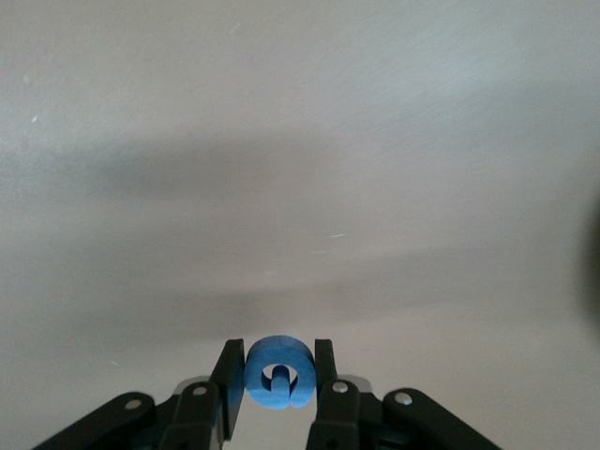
- how far point x=166, y=396 from the small blue letter at x=277, y=372
- 13.1cm.
- how far point x=169, y=142 from point x=445, y=111
- 15.3cm.
- how far point x=210, y=130 from point x=485, y=243
- 17.5cm.
- how far point x=256, y=261 from point x=533, y=97
- 18.2cm.
- Has point x=169, y=142 got more than 40cm of space between it and the camera?
- No.
